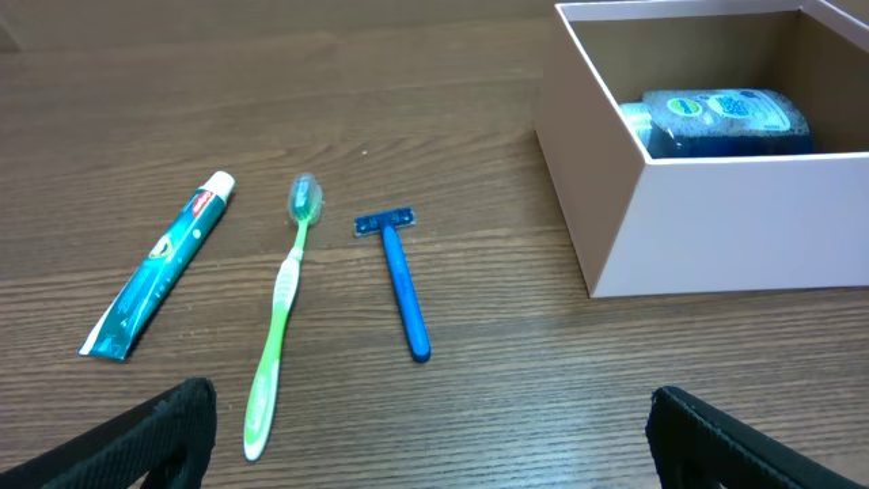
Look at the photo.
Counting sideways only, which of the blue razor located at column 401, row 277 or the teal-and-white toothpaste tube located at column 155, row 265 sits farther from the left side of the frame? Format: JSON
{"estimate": "the blue razor"}
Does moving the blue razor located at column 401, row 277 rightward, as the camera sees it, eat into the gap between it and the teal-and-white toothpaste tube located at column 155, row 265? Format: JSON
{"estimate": "no"}
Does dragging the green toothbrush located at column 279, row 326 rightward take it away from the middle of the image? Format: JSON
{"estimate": "no"}
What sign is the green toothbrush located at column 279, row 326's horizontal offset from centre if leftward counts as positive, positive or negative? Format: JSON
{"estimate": "positive"}
